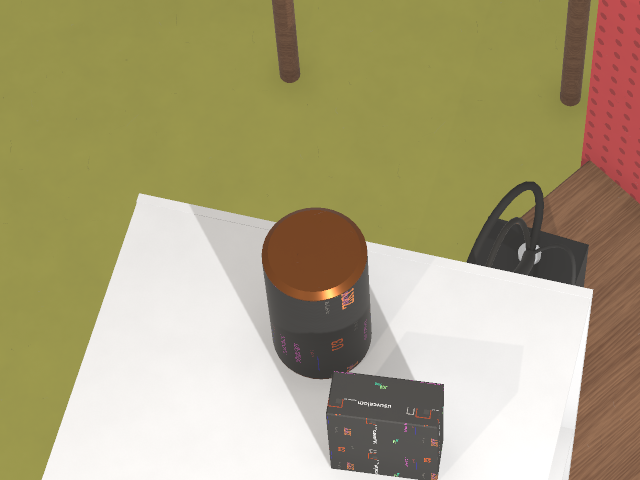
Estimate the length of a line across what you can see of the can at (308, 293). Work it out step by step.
True size: about 6.5 cm
Endpoints: (267, 296), (369, 290)
Size in the image = sqrt((369 - 267)^2 + (296 - 290)^2) = 102 px
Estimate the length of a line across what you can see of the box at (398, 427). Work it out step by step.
True size: about 7.6 cm
Endpoints: (326, 418), (443, 433)
Size in the image = sqrt((443 - 326)^2 + (433 - 418)^2) = 118 px
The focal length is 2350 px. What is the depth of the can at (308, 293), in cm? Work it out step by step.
Distance = focal length * true size / size in the image = 2350 * 6.5 / 102 = 149.8 cm
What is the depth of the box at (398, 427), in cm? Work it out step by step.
Distance = focal length * true size / size in the image = 2350 * 7.6 / 118 = 151.4 cm
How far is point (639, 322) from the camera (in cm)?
228.6
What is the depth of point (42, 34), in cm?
323.8
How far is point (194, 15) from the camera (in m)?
3.242
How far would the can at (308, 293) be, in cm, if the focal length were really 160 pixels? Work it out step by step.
Distance = focal length * true size / size in the image = 160 * 6.5 / 102 = 10.2 cm
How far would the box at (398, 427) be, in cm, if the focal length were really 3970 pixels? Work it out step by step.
Distance = focal length * true size / size in the image = 3970 * 7.6 / 118 = 255.7 cm
